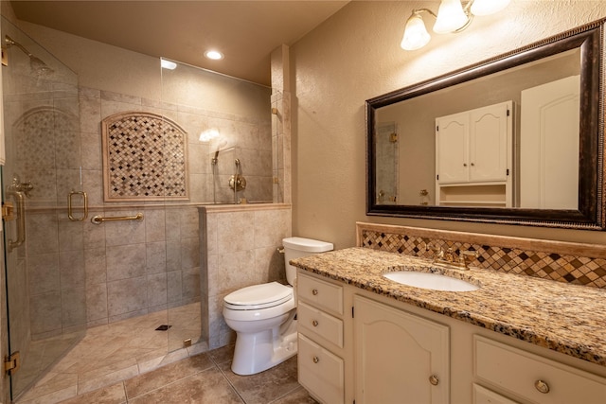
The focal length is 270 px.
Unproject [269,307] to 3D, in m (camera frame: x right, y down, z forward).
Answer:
(-0.22, 0.68, 1.74)

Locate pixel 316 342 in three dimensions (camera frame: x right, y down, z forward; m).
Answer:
(0.07, 0.71, 1.37)

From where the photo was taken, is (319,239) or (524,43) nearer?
(524,43)

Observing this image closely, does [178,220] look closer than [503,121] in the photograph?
No

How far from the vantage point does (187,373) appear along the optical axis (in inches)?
69.9

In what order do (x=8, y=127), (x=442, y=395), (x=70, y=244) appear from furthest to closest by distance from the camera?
(x=70, y=244) → (x=8, y=127) → (x=442, y=395)

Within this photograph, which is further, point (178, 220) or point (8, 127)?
point (178, 220)

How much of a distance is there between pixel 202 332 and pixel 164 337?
13.8 inches

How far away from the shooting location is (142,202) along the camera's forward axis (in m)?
2.54

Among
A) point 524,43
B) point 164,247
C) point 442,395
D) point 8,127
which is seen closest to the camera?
point 442,395

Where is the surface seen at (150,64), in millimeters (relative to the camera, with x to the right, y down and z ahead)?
(-1477, -1326, 2596)

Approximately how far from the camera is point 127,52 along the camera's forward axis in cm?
249

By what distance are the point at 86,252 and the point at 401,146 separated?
8.70 ft

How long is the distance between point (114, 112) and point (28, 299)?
1590mm

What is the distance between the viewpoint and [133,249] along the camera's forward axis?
8.23 ft

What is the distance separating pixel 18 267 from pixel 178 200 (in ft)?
3.85

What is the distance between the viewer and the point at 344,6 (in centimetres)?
191

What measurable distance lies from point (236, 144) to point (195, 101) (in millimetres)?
685

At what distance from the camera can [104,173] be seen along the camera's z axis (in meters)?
2.37

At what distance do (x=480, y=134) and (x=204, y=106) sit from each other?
239 cm

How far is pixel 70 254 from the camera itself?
2146mm

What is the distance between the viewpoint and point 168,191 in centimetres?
262

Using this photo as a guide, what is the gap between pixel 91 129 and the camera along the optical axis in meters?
2.32
